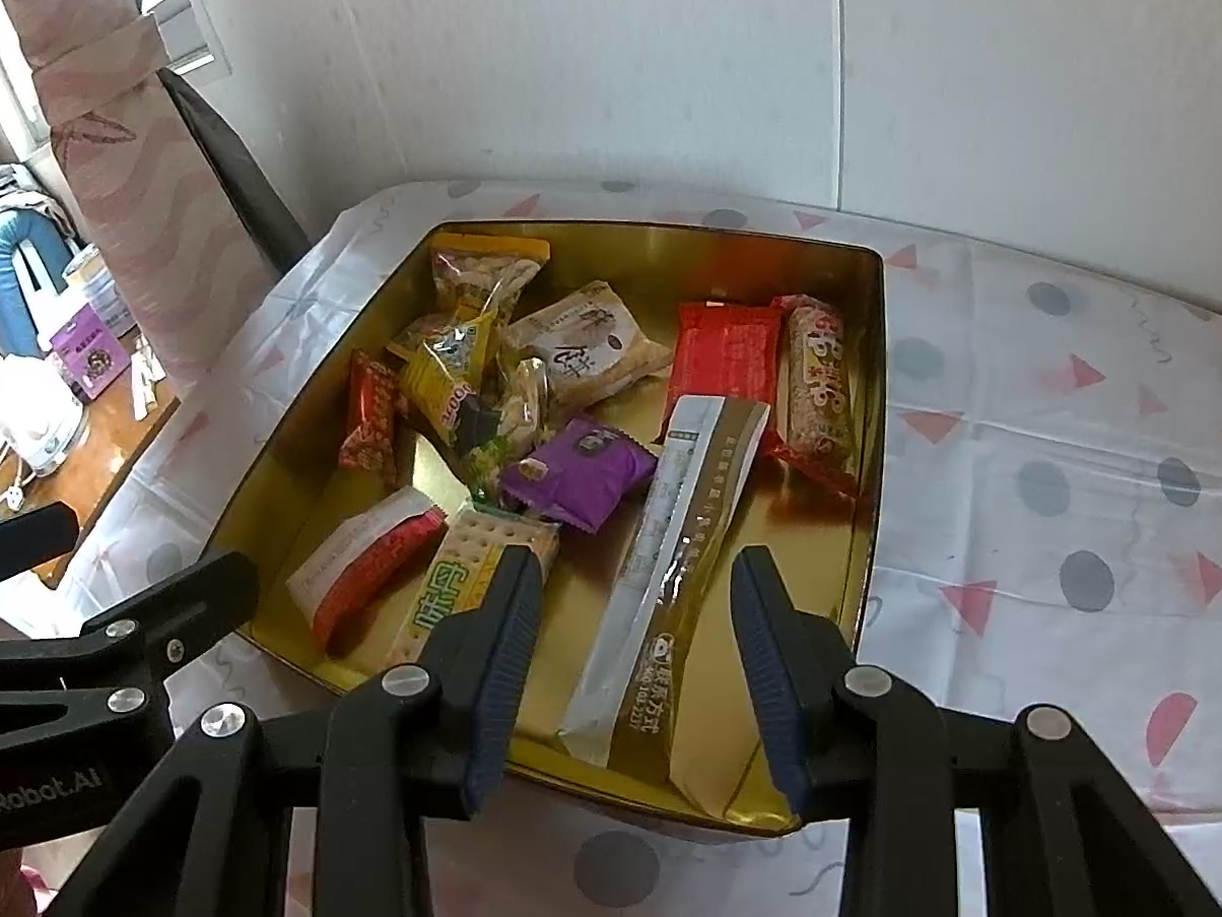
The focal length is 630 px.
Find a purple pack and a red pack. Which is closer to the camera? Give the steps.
Purple pack: at (584, 469), depth ≈ 26.5 cm
Red pack: at (731, 352), depth ≈ 32.6 cm
Compare the depths: 26.5 < 32.6
Answer: purple pack
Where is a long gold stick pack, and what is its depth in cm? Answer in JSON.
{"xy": [680, 561], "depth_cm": 24.0}
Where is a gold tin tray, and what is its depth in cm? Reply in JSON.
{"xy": [868, 479], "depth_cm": 24.3}
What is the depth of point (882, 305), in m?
0.281
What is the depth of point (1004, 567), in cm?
23.8
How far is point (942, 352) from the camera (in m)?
0.325
